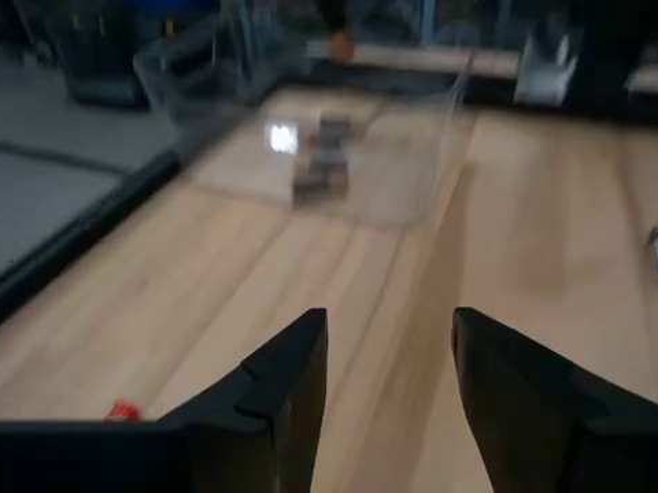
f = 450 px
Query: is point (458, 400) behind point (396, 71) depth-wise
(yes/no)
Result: No.
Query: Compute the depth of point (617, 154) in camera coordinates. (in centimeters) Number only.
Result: 40.9
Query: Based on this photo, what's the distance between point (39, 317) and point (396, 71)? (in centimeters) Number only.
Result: 45.5
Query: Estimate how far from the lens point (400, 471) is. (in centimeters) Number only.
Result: 20.7
